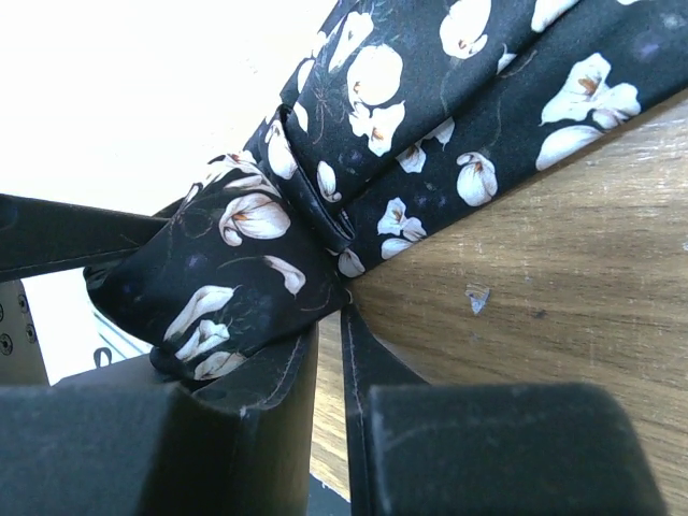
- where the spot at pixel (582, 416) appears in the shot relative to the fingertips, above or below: below
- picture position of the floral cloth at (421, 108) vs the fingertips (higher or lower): higher
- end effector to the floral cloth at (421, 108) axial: 6 millimetres
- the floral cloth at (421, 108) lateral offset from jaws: 23 millimetres right
